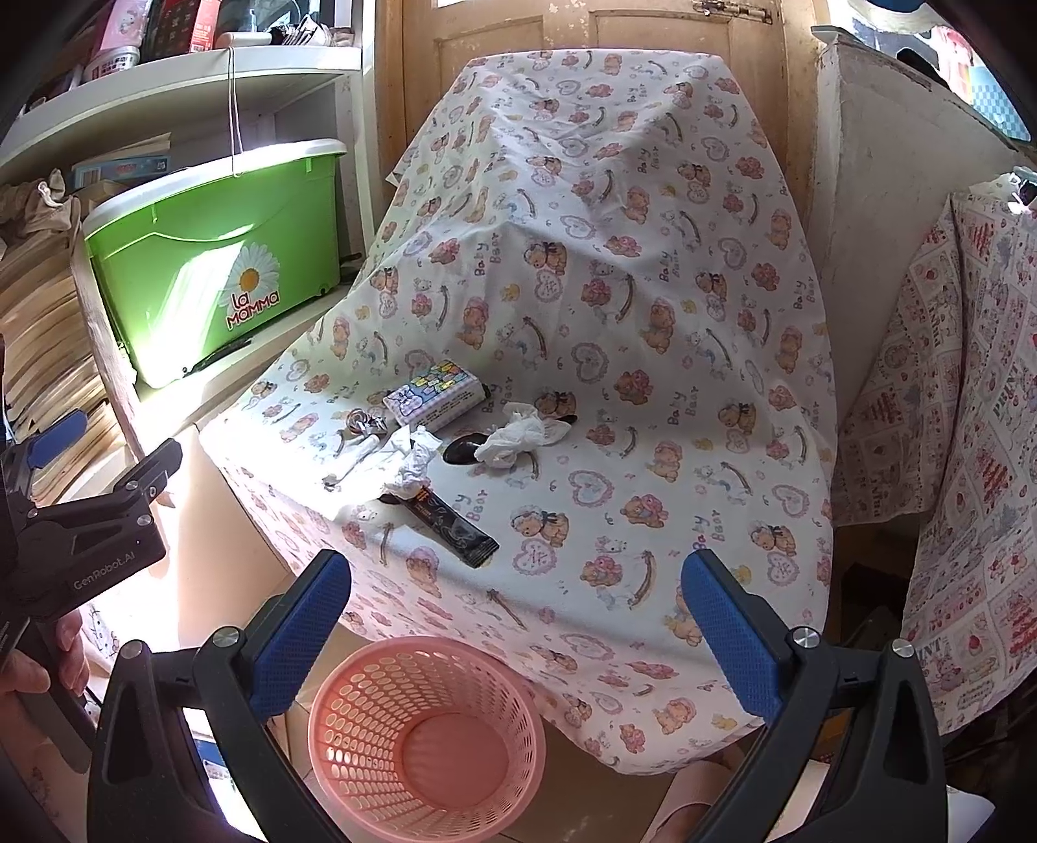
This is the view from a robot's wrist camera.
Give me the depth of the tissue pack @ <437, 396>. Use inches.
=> 12.5 in from the camera.
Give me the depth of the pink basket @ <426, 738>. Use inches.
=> 18.1 in from the camera.
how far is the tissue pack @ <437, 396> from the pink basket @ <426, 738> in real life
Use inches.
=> I'd say 20.0 in.
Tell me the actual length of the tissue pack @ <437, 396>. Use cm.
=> close to 7.3 cm
